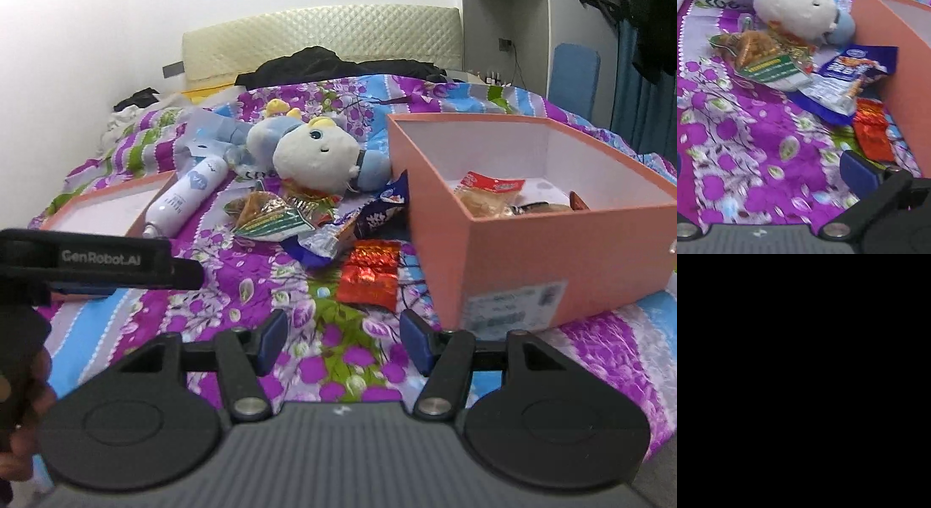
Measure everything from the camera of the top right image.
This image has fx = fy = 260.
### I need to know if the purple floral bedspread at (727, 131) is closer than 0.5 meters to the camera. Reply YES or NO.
YES

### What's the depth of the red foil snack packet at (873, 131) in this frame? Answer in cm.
It's roughly 32.2 centimeters from the lens.

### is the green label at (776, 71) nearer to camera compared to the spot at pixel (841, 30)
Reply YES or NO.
YES

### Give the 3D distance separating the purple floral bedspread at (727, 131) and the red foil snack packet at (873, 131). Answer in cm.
Looks like 17.9 centimeters.

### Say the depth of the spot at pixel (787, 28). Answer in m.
About 0.367 meters.

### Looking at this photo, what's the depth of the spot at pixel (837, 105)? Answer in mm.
It's about 305 millimeters away.

